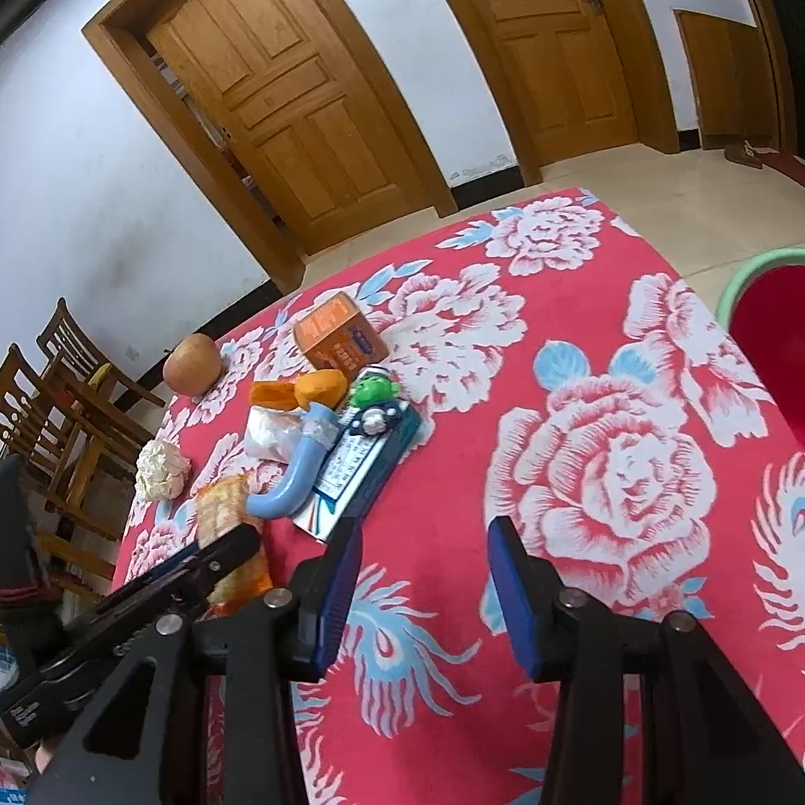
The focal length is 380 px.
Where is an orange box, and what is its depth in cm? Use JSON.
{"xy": [333, 336], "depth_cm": 24.0}
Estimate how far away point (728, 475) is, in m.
0.131
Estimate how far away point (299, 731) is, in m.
0.142
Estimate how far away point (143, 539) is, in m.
0.288
